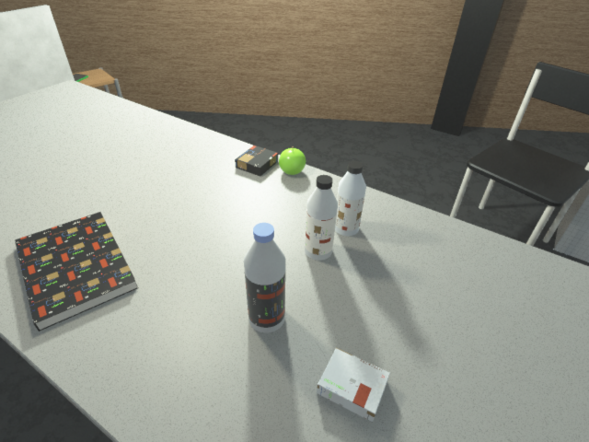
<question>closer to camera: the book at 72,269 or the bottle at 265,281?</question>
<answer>the bottle</answer>
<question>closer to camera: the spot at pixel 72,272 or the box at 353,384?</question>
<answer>the box at 353,384</answer>
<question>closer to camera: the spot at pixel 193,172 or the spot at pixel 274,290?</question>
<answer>the spot at pixel 274,290</answer>
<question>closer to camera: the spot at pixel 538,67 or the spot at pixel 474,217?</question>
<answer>the spot at pixel 538,67</answer>
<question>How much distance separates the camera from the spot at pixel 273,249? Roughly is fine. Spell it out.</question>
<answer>five hundred sixty-three millimetres</answer>
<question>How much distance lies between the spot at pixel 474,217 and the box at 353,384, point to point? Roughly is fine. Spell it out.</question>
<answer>one thousand nine hundred sixty-eight millimetres</answer>
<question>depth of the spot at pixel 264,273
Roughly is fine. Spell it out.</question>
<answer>five hundred sixty-four millimetres</answer>
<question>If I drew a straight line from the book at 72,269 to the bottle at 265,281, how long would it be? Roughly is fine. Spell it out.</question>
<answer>four hundred eight millimetres</answer>
